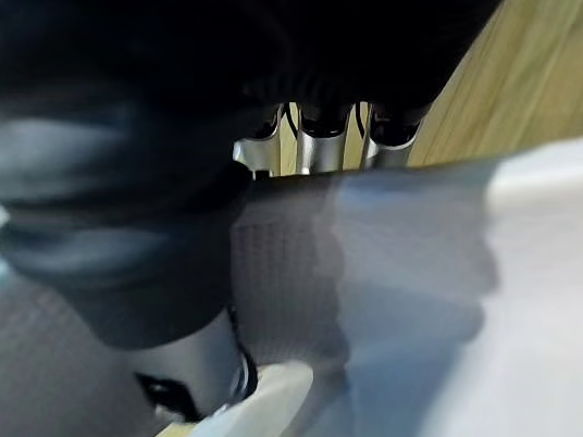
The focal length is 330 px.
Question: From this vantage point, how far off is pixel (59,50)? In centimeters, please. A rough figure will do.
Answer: ~4 centimeters

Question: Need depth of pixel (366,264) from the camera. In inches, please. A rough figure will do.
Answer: ~4 inches

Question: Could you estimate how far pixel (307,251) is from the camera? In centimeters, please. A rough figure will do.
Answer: ~9 centimeters

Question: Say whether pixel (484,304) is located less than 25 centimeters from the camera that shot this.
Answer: Yes

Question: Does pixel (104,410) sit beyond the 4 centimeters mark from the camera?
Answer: Yes

